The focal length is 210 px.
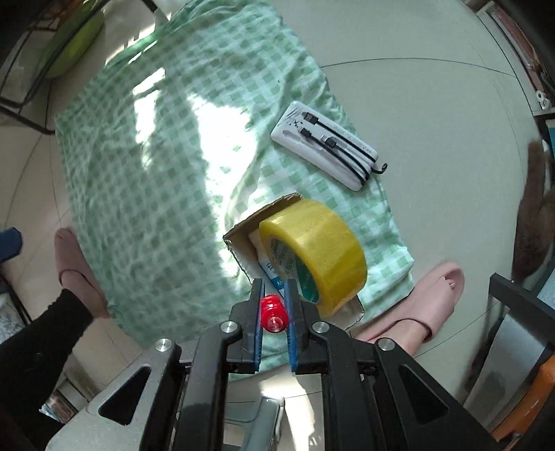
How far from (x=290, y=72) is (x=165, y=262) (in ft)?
1.156

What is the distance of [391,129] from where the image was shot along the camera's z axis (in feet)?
0.853

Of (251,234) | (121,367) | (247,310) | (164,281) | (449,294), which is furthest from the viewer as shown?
(121,367)

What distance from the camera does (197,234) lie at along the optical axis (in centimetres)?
31.2

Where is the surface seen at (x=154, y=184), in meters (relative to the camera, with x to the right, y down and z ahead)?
(-0.193, -0.081, 0.304)

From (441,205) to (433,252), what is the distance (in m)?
0.081

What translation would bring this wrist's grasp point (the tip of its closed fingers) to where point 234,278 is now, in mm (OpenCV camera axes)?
(-60, 32, 189)

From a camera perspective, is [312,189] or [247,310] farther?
[312,189]

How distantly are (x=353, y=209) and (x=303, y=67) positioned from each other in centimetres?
21.8

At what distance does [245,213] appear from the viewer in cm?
29.9

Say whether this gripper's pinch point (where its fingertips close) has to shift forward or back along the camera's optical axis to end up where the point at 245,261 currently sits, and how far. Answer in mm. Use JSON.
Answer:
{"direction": "forward", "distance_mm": 95}

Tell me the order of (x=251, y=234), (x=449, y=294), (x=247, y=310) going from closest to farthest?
1. (x=247, y=310)
2. (x=251, y=234)
3. (x=449, y=294)

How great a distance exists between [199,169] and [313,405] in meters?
0.554

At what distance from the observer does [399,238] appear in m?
0.277

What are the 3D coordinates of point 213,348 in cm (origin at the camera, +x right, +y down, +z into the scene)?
(-2.0, 4.0, 6.5)

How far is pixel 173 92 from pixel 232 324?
363 millimetres

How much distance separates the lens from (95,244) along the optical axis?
0.337 m

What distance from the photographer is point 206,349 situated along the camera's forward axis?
0.064m

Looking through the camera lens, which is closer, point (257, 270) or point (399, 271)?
point (257, 270)

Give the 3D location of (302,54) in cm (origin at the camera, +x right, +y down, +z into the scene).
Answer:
(4.3, -25.9, 22.6)

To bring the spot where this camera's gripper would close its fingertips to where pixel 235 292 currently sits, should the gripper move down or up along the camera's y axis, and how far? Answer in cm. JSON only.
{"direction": "down", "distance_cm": 5.6}

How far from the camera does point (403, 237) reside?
291 millimetres

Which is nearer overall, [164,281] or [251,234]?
[251,234]

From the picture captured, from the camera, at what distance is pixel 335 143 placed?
0.821ft

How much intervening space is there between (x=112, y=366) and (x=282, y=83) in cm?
85.5

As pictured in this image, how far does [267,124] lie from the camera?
0.264 meters

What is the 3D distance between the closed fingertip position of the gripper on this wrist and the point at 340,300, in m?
0.065
